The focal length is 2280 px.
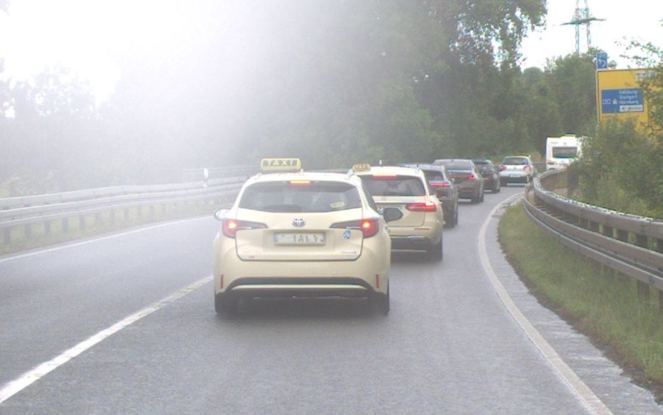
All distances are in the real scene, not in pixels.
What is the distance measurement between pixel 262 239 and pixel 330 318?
122 cm

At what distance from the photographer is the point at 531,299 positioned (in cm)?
2591

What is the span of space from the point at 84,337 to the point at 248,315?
10.2ft

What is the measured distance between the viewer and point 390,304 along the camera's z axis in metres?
22.0

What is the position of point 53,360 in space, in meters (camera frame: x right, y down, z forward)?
(-2.13, 1.17, 17.51)

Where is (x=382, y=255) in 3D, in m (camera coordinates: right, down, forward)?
(0.49, 0.46, 21.82)

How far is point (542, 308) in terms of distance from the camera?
948 inches

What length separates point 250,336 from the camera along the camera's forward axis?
20186mm

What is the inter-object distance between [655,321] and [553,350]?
1806 mm

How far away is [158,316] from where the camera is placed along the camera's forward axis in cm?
2265

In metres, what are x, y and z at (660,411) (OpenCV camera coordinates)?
(2.02, 1.24, 13.94)

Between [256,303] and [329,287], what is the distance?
78cm

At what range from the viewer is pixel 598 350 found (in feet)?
60.4

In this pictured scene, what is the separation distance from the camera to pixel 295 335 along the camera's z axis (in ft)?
65.5

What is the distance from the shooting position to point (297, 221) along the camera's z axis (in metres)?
21.9

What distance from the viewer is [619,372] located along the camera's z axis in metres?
16.5
